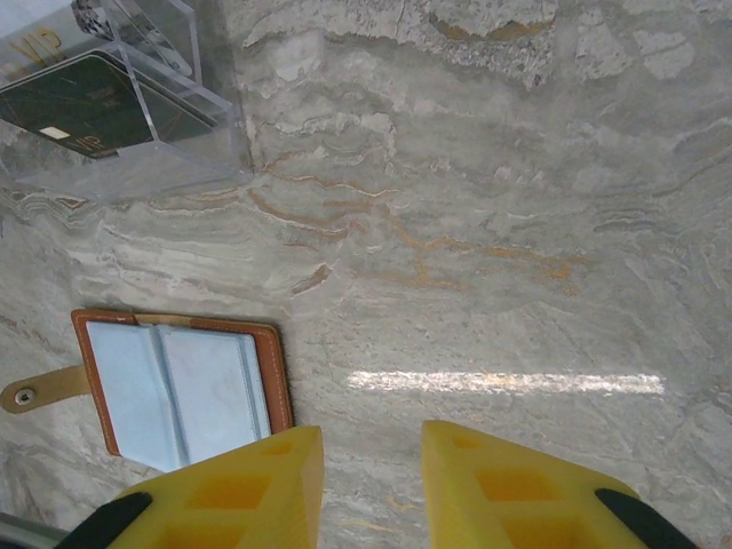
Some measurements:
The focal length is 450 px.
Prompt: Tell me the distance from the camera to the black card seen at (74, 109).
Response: roughly 18.2 centimeters

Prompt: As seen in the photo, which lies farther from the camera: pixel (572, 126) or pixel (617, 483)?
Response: pixel (572, 126)

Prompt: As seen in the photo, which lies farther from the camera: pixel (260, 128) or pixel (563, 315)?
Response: pixel (260, 128)

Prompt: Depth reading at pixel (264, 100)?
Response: roughly 18.7 centimeters

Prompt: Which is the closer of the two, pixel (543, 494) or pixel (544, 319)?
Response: pixel (543, 494)

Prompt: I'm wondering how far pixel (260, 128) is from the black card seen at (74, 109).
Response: roughly 7.5 centimeters

